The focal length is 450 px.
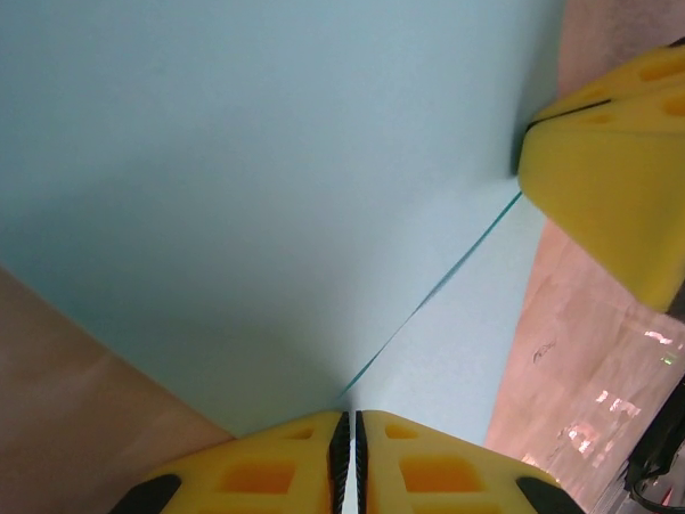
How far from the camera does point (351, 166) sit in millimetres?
72

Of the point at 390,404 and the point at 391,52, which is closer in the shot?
the point at 391,52

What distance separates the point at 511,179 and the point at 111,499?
9.7cm

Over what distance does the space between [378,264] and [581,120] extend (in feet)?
0.16

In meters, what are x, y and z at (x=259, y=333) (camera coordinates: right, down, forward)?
(-0.013, 0.012, 0.071)

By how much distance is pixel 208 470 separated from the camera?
0.07 metres

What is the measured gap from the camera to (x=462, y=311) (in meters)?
0.11

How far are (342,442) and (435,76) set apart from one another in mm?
68

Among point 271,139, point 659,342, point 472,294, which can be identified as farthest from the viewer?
point 659,342

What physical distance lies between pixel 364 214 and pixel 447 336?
0.04 meters

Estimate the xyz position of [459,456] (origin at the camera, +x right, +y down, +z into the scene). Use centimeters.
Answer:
(1.9, 3.2, 7.0)

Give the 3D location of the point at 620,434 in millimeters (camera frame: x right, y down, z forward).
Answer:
(172, 110, 271)

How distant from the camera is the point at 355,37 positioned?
6.5 cm

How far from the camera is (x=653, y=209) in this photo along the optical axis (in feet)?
0.24

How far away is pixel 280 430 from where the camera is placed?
79 millimetres

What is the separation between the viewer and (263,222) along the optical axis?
0.07 metres

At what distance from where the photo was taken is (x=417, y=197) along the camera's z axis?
84 millimetres

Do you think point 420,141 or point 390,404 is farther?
point 390,404

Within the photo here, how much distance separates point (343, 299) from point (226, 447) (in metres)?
0.03

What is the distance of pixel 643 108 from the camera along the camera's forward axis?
0.263ft

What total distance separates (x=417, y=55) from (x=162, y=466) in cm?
7.6

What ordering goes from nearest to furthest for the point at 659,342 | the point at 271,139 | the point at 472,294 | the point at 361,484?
1. the point at 271,139
2. the point at 361,484
3. the point at 472,294
4. the point at 659,342

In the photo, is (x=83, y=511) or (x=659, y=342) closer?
(x=83, y=511)
